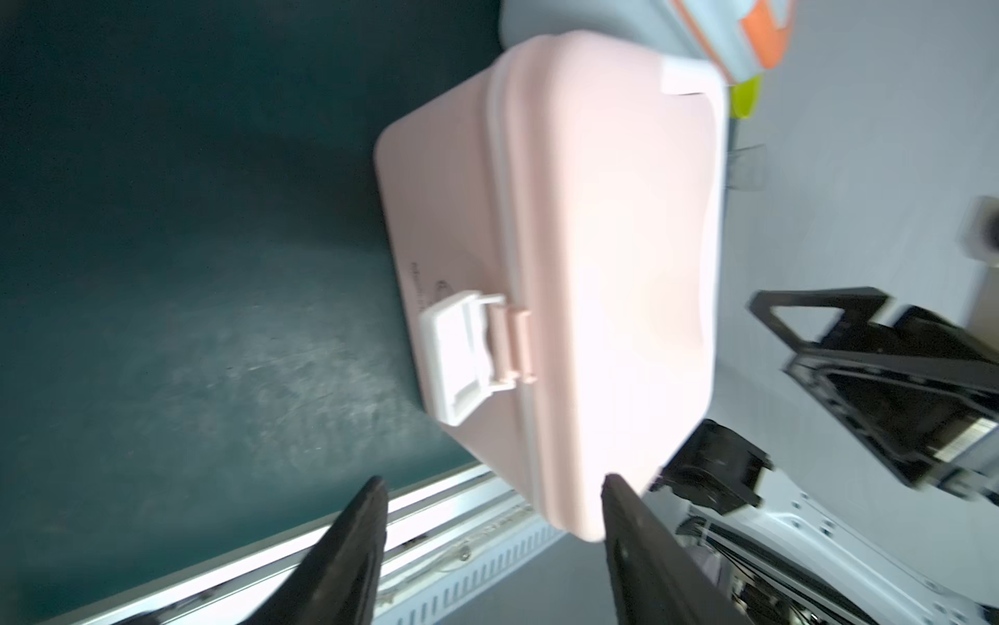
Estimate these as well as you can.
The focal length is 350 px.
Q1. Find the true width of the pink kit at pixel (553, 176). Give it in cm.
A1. roughly 19.6 centimetres

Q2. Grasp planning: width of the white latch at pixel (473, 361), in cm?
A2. roughly 4.2 centimetres

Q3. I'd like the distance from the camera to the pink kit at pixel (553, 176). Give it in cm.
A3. roughly 12.3 centimetres

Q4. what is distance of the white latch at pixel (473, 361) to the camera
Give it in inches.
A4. roughly 5.6 inches

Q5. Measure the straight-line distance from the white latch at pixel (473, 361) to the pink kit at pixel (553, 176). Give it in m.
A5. roughly 0.072 metres

